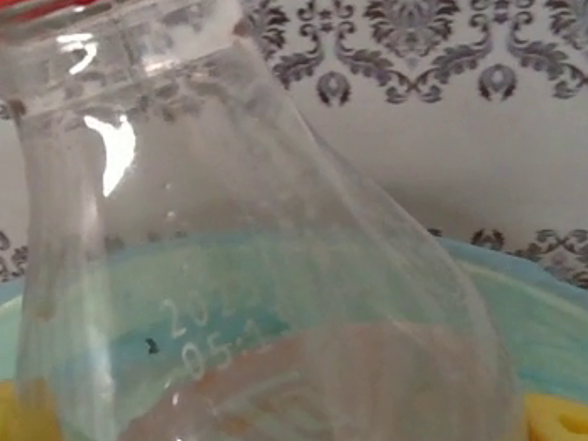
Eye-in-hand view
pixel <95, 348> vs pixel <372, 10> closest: pixel <95, 348>
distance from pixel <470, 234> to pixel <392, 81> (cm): 8.1
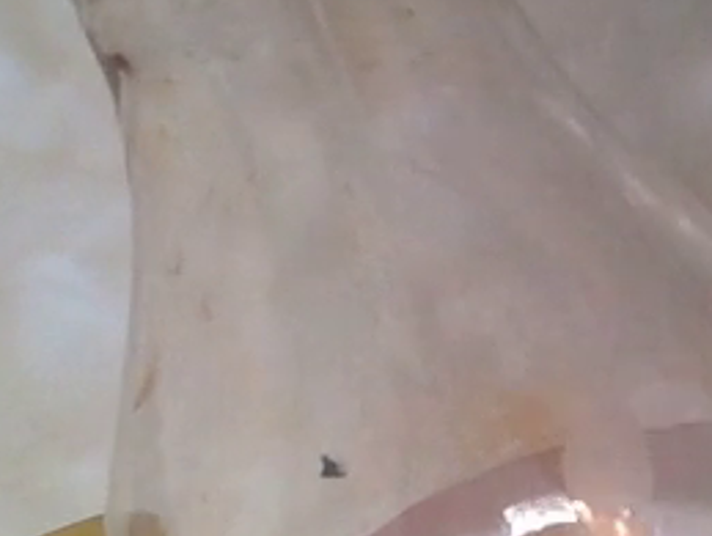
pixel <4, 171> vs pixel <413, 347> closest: pixel <413, 347>
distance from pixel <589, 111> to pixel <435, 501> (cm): 9.9
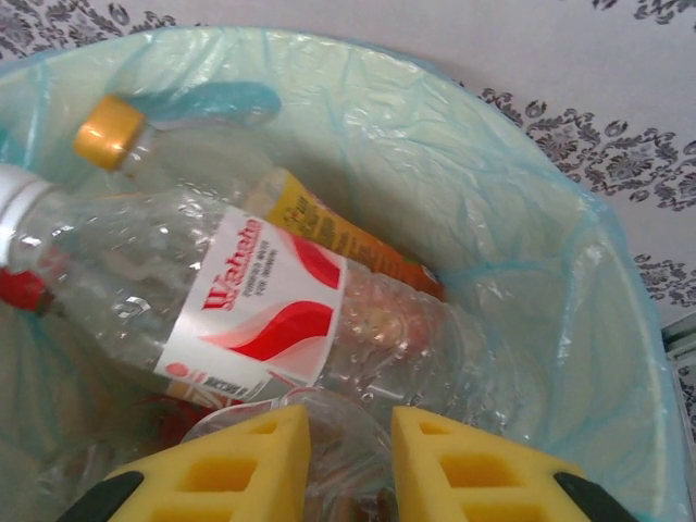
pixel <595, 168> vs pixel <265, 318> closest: pixel <265, 318>
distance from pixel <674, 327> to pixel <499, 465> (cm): 56.4
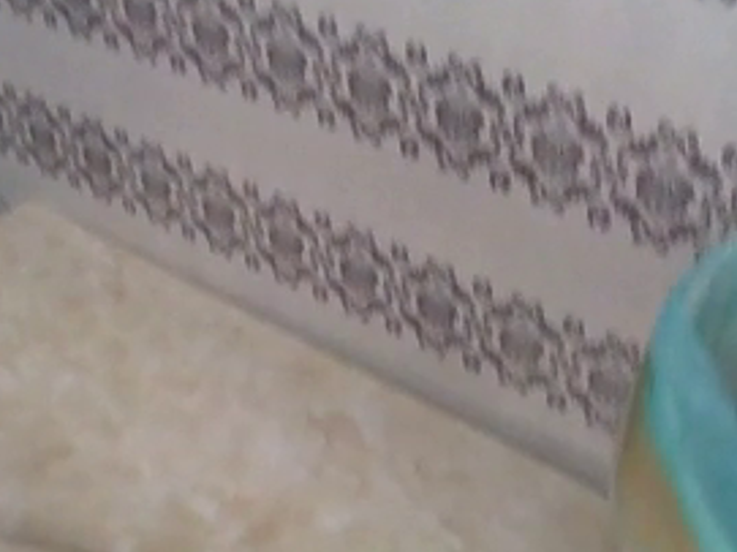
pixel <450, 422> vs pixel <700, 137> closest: pixel <700, 137>
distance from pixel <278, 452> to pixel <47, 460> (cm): 14.5
